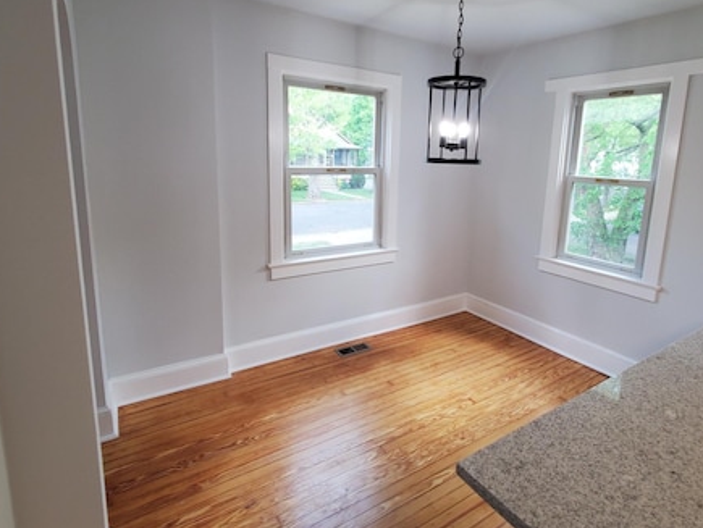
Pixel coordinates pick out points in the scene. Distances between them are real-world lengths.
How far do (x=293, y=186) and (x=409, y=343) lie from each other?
5.34 ft

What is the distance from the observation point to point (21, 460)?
1279mm

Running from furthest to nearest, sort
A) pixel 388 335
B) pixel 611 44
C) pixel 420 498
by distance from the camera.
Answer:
pixel 388 335, pixel 611 44, pixel 420 498

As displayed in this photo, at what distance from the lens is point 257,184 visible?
2.82 m

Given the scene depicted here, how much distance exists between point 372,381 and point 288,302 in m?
0.86

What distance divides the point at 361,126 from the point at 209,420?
7.63 feet

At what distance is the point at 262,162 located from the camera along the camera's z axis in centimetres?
280

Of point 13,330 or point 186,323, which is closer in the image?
point 13,330

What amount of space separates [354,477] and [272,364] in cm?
125

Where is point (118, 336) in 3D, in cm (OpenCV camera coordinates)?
(-136, 41, 262)

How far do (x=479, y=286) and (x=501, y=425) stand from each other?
5.78 feet

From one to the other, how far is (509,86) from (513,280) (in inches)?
68.0

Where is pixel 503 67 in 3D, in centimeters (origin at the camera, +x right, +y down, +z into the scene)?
(136, -176, 330)

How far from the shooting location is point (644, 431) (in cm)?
102

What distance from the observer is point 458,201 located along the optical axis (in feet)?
12.5

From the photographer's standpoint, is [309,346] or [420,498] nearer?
[420,498]

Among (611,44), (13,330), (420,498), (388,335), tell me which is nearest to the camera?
(13,330)

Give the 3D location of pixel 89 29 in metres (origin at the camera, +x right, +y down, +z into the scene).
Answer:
(-1.36, -1.25, 2.15)

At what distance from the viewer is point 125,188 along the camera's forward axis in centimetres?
241

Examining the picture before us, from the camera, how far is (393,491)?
2.02 meters

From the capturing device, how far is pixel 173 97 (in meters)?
2.40

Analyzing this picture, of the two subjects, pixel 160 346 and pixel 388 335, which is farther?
pixel 388 335

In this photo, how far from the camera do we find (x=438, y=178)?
11.9 feet
